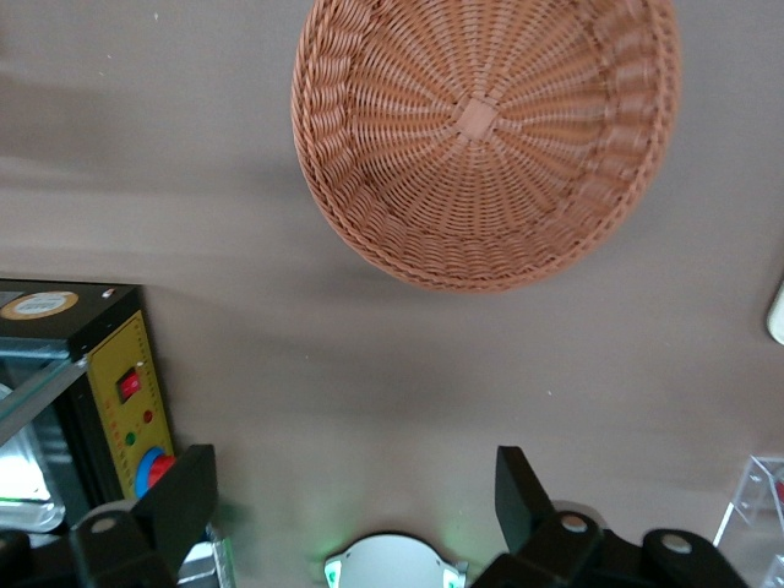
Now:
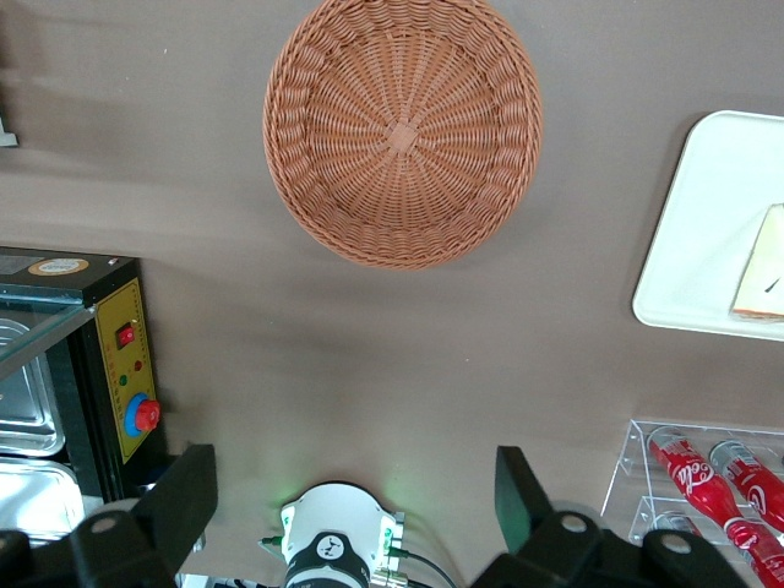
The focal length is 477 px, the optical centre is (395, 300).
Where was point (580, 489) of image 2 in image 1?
hidden
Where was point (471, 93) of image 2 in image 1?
[570, 53]
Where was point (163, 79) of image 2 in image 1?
[156, 54]
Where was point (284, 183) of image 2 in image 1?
[322, 186]
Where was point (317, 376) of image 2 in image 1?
[365, 417]
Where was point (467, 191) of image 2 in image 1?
[560, 187]
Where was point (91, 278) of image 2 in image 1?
[80, 321]
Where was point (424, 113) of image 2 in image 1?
[506, 83]
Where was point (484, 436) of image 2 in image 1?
[567, 480]
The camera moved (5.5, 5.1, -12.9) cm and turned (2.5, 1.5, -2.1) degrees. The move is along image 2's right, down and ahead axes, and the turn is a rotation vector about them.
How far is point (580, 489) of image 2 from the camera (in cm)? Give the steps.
Same point in image 1: hidden, so can't triangulate
Estimated depth ≈ 74.3 cm
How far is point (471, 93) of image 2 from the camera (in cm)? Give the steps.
Same point in image 1: (570, 53)
Lens distortion: small
With the camera's turn undone = (570, 53) rotated by (-2.5, -1.5, 2.1) degrees = (561, 87)
Disparity in x = 561 − 471 = 90 px
Pixels from centre = 561 − 395 = 166 px
Depth = (focal length × move right − pixels from centre × move ahead) ÷ disparity = (477 × 5.5 − 166 × (-12.9)) ÷ 90 = (2623.5 − (-2141.4)) ÷ 90 = 4764.9 ÷ 90 = 52.9 cm
